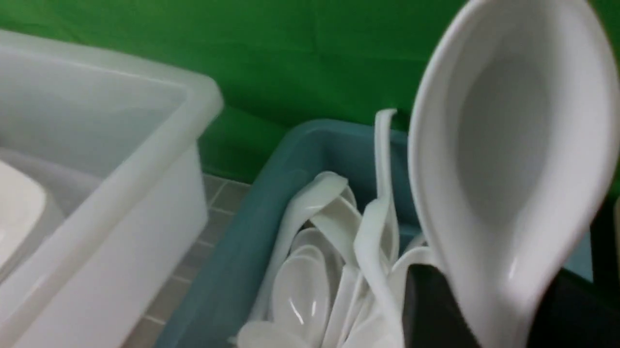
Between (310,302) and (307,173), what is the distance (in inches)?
4.41

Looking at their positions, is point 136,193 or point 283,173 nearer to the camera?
point 136,193

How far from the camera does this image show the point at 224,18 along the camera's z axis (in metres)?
0.349

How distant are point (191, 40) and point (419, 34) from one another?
0.637ft

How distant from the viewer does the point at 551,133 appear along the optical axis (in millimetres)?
117

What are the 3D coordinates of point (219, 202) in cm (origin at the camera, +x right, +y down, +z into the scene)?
(-9.9, 2.1, 43.7)

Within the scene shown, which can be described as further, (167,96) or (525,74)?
(167,96)

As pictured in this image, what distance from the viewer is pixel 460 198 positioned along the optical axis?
123 millimetres

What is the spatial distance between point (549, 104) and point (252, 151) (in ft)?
1.157

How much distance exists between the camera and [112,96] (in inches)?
15.67

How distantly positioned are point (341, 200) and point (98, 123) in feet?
0.848

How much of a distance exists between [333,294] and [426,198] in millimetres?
197

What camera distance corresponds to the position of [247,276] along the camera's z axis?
0.305 meters

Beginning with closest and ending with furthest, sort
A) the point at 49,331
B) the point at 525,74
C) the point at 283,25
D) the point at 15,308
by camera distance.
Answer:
1. the point at 525,74
2. the point at 15,308
3. the point at 49,331
4. the point at 283,25

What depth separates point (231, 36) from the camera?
1.176ft

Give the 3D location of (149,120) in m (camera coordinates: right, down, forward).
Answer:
(-0.153, -0.055, 0.397)

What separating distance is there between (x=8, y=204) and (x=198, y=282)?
229mm

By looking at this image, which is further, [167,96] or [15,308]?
[167,96]

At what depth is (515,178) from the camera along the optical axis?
0.121m

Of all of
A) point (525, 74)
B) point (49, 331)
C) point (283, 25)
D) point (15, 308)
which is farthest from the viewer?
point (283, 25)

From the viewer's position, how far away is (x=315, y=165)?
0.371 m

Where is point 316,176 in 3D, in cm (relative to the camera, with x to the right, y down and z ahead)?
(-0.2, -0.4, 36.4)

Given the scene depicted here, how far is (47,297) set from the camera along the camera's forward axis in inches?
9.19
